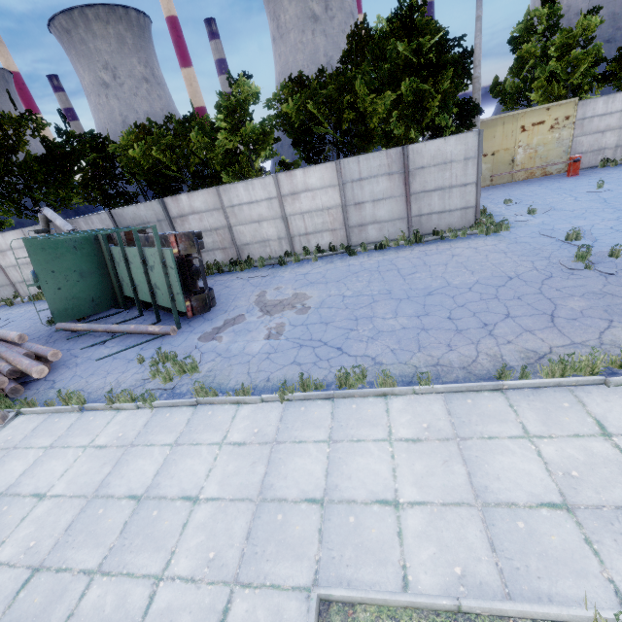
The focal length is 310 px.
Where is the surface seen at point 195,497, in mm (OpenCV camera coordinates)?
(-1792, 2896, 4840)

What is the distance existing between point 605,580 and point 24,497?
8.40 m

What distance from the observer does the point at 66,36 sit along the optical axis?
7594cm

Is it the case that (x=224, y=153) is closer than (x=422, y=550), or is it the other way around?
(x=422, y=550)

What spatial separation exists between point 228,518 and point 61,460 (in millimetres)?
4103

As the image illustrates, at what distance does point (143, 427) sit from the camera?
650cm

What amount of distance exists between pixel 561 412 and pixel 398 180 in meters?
10.9

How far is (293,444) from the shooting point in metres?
5.34

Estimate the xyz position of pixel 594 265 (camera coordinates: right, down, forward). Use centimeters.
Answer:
(785, -125, 862)

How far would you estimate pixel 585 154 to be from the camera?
18.7 metres

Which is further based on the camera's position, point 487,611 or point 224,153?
point 224,153

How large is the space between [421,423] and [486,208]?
42.9 ft

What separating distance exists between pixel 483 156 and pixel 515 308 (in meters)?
16.4

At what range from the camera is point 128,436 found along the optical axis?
6328mm

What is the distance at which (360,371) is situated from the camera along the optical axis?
6207 millimetres

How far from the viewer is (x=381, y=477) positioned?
4520 mm

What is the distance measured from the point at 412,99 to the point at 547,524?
14.9 meters

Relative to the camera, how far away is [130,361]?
9.13 meters

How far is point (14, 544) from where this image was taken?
475 cm

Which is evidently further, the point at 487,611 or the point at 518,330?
the point at 518,330

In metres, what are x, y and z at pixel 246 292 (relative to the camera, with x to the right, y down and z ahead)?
(-2.53, -0.74, 12.20)

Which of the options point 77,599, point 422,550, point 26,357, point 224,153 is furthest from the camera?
point 224,153

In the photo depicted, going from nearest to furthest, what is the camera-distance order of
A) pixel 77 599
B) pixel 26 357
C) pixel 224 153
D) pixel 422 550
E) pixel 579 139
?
pixel 422 550 → pixel 77 599 → pixel 26 357 → pixel 224 153 → pixel 579 139
